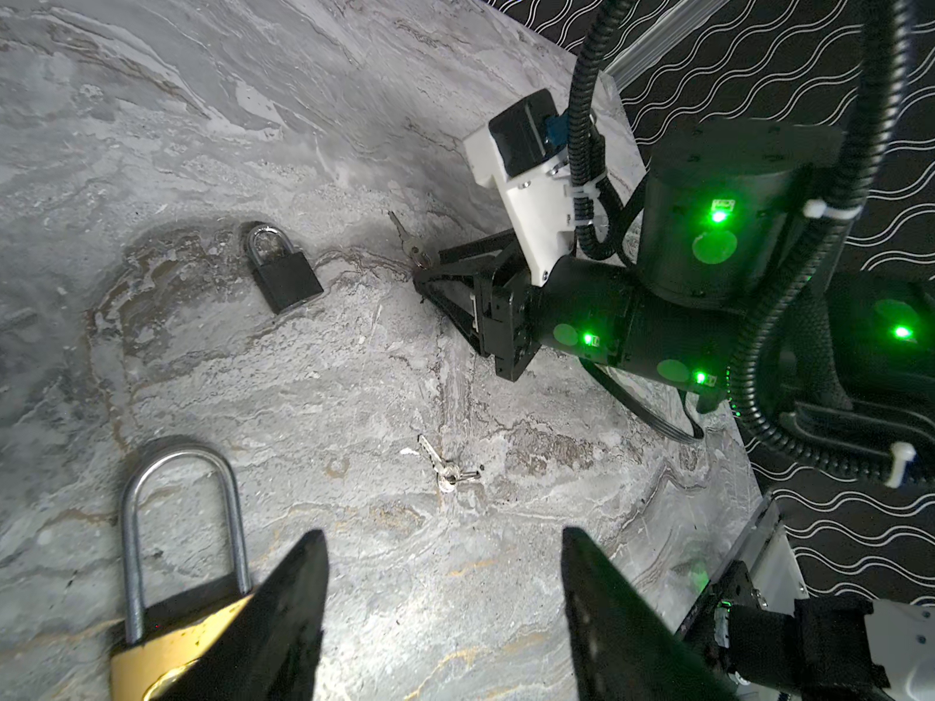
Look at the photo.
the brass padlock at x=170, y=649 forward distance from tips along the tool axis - 2.9 centimetres
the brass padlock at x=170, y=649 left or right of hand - left
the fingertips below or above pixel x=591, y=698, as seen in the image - above
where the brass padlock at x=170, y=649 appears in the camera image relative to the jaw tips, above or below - below
